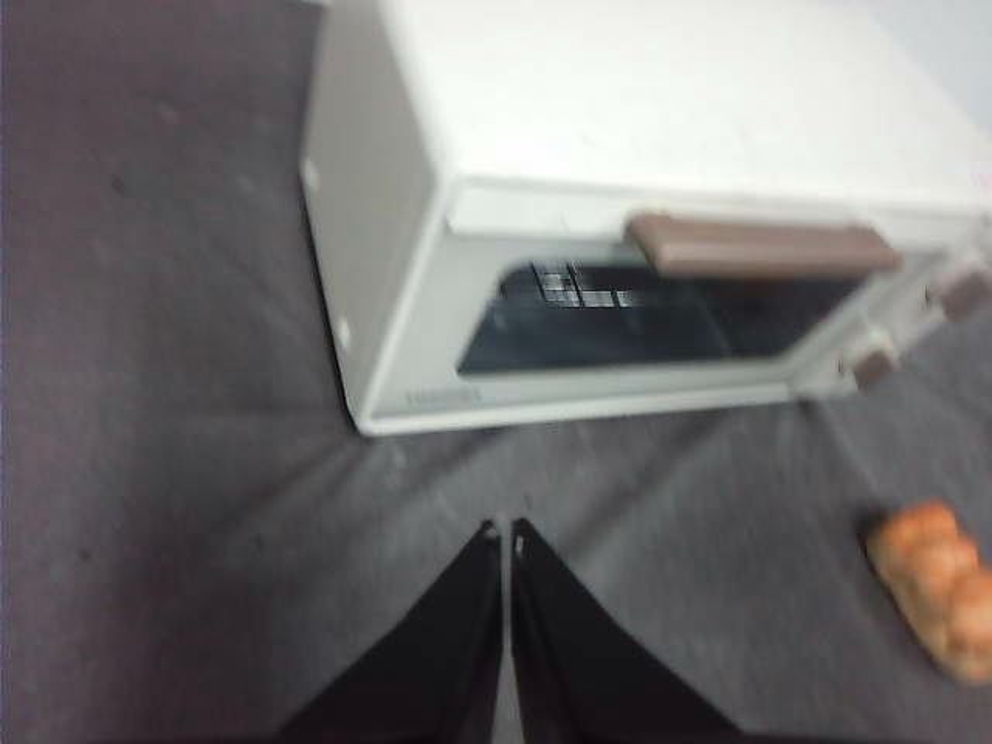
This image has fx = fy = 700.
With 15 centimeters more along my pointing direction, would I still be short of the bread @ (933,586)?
Yep.
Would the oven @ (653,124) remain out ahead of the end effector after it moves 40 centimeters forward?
Nope.
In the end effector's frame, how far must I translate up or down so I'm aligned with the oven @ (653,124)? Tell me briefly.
It's 6.6 centimeters up in the gripper's frame.
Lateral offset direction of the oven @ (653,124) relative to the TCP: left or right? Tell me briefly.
The oven @ (653,124)? right.
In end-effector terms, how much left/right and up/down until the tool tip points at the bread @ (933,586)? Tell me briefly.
You'd go 25.1 centimeters to the right and 19.2 centimeters down.
